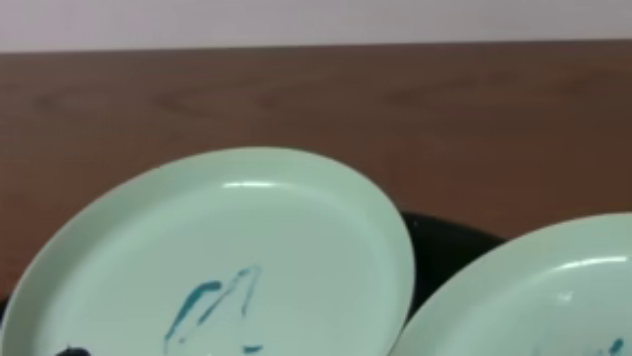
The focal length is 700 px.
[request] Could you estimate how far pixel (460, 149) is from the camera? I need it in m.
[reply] 0.455
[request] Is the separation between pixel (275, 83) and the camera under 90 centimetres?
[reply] yes
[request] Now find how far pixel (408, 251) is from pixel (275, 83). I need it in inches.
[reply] 11.8
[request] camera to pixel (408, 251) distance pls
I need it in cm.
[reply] 32.1
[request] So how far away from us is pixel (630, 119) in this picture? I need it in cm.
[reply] 45.2
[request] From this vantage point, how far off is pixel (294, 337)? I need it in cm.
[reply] 31.9
